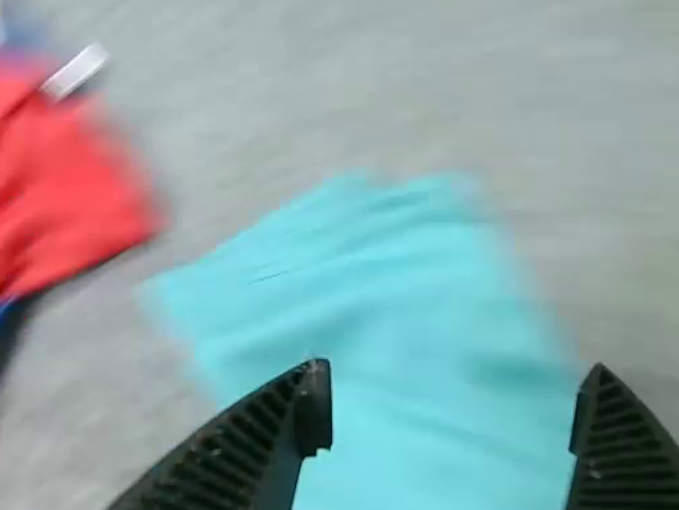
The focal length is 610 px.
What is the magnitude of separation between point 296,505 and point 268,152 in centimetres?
15.5

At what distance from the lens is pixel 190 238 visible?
0.274m

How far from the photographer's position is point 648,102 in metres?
0.298

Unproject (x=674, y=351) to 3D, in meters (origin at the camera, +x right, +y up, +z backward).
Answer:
(0.146, -0.042, -0.262)

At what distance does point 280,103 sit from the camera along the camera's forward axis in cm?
29.4

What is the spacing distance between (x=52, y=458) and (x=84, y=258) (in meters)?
0.083

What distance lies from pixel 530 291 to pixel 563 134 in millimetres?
81

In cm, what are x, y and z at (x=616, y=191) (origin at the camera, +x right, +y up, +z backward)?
(13.0, 3.0, -28.4)

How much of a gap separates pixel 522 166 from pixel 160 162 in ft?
0.554

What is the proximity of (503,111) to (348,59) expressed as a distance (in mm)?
80

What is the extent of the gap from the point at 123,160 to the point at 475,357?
7.15 inches

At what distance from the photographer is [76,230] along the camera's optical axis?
26.2 cm

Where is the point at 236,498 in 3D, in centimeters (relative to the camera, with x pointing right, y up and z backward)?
(-1.5, -3.6, -8.9)

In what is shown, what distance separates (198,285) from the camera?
267 millimetres

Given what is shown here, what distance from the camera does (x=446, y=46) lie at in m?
0.305

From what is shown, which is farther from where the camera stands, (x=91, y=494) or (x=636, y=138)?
(x=636, y=138)

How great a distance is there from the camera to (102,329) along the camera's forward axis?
0.262 meters

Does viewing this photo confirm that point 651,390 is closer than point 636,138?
Yes

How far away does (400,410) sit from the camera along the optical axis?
253 millimetres

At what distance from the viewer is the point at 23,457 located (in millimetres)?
248
